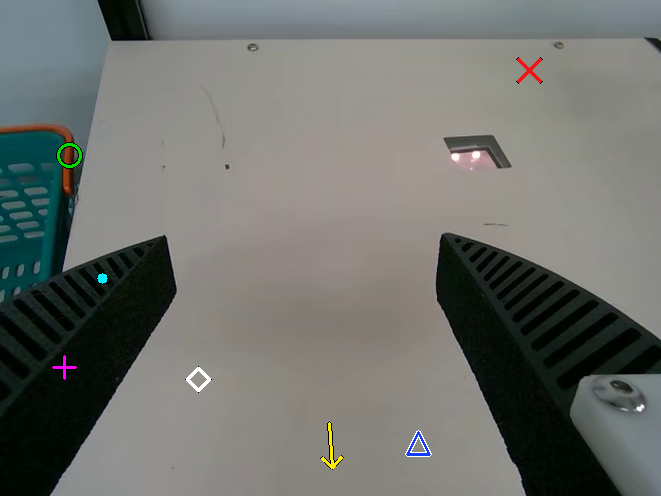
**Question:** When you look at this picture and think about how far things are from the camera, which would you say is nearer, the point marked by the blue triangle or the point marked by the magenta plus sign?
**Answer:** The point marked by the magenta plus sign.

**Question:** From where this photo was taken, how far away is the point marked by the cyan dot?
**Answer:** Approximately 99 millimetres.

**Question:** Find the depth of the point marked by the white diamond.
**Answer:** Approximately 274 millimetres.

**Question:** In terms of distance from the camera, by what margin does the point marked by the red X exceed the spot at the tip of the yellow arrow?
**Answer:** Approximately 285 millimetres.

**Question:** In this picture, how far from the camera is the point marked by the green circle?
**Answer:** Approximately 404 millimetres.

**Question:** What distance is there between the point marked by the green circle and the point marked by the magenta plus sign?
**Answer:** Approximately 407 millimetres.

